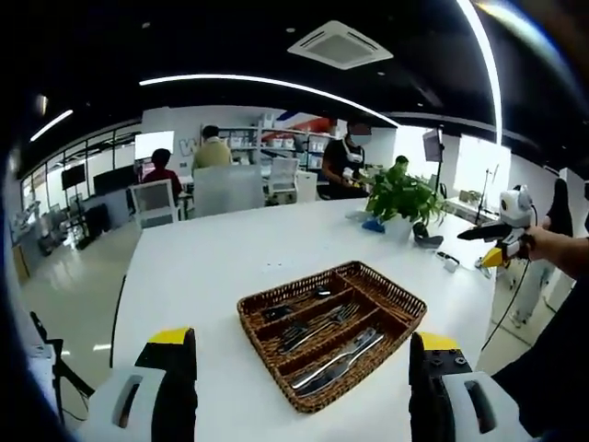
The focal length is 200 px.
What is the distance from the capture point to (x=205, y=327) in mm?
339

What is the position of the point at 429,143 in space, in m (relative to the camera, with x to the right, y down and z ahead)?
(1.424, -1.090, 1.698)

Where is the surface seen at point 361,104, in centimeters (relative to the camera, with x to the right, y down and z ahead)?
(144.3, -344.8, 399.5)

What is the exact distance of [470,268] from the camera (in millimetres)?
611

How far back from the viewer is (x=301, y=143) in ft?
11.880

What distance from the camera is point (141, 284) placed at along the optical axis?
1.324ft

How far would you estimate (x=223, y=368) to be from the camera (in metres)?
0.260

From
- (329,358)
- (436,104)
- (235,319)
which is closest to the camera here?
(329,358)

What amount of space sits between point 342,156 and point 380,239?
999 mm

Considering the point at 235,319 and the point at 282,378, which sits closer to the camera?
the point at 282,378

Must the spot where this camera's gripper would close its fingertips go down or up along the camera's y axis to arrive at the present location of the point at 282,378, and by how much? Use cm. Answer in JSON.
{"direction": "down", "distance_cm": 14.6}

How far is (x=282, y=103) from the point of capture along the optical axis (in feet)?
13.121

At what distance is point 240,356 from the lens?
0.293 meters

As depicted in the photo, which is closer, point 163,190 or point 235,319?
point 235,319

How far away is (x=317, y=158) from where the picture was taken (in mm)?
5075

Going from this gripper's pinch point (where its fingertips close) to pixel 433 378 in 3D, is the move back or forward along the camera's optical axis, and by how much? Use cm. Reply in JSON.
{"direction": "back", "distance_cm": 7.3}

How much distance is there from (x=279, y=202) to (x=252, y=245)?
2.279 metres

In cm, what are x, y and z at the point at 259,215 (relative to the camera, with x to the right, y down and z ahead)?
(-23.6, -12.1, 99.2)

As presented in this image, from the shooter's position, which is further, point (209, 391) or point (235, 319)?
point (235, 319)

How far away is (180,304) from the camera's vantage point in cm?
38.2

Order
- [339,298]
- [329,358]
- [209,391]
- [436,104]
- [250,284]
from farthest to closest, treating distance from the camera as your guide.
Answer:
[436,104] > [250,284] > [339,298] > [329,358] > [209,391]

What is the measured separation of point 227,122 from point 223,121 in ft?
0.420

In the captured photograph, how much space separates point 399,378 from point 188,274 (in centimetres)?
58.6

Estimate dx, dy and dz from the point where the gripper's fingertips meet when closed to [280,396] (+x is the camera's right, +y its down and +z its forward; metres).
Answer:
(-0.037, 0.200, 0.107)

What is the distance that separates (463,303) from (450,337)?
17.8 cm

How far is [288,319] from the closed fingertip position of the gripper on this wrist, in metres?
0.246

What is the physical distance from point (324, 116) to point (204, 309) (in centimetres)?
563.6
